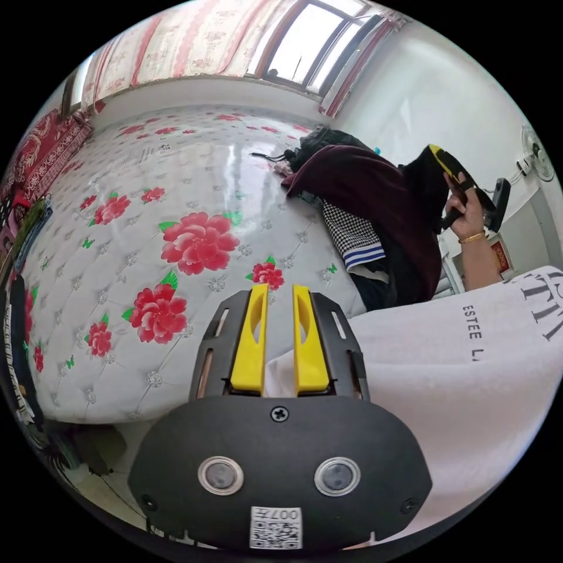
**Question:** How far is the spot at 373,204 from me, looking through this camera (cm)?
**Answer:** 42.3

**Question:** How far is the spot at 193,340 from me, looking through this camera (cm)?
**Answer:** 24.8

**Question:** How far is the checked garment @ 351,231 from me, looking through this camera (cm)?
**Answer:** 46.7

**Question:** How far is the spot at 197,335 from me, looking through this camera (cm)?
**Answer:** 25.5

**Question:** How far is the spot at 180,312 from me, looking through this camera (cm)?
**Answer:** 26.0

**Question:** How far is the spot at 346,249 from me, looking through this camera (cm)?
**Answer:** 44.5

